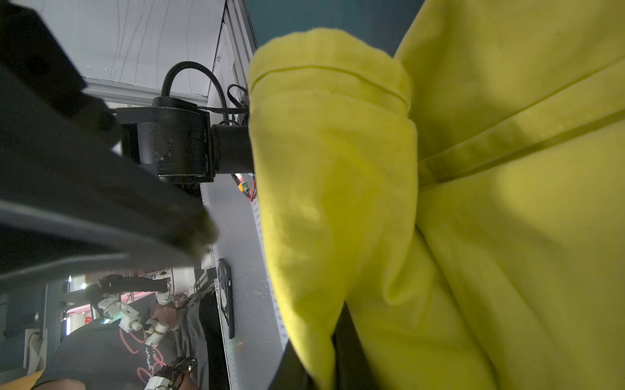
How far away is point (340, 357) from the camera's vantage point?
6.8cm

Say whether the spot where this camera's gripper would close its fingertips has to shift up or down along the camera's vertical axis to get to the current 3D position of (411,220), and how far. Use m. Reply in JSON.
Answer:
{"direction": "up", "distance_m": 0.038}

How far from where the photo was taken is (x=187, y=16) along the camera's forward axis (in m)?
0.431

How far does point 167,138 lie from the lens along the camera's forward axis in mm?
229

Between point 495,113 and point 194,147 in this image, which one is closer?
point 495,113

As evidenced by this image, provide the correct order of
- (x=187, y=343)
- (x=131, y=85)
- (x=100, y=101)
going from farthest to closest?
1. (x=187, y=343)
2. (x=131, y=85)
3. (x=100, y=101)

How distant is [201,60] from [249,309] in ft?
1.798

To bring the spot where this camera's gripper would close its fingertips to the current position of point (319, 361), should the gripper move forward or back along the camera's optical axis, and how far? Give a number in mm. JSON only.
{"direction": "back", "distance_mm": 25}

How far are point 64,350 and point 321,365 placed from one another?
136.5cm

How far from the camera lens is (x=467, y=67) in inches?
4.19

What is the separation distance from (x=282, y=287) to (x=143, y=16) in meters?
0.572

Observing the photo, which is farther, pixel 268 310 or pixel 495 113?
pixel 268 310

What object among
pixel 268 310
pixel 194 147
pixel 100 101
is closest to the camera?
pixel 100 101

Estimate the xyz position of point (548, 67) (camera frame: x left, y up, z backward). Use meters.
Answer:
(-0.092, 0.046, -0.086)

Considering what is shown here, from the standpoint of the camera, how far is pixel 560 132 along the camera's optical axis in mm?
84

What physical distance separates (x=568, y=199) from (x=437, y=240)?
59 mm

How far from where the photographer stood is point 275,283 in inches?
3.32

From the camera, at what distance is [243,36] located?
0.370 metres

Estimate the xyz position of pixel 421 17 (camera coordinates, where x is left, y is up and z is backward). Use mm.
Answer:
(-56, 88, -117)

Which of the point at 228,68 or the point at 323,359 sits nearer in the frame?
the point at 323,359

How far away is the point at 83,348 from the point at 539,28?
1.438 m

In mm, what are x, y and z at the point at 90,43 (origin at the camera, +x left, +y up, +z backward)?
(452, 278, -437)

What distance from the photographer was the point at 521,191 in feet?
0.302

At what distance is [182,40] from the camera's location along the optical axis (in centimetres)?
47.5

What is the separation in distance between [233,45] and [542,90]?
46.9cm

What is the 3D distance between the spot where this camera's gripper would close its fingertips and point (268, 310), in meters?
0.311

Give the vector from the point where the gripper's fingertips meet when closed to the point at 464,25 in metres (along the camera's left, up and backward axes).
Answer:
(-0.070, 0.126, -0.010)
